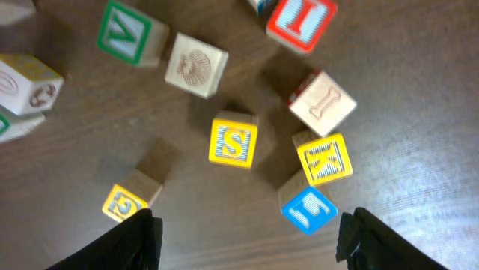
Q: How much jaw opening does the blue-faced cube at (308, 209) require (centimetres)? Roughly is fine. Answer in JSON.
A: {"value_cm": 4}
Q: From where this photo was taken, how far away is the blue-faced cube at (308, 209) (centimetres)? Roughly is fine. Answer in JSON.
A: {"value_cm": 17}
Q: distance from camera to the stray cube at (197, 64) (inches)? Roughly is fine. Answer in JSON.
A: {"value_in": 6}
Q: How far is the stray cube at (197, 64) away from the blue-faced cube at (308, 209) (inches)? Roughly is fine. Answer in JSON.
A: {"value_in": 5}
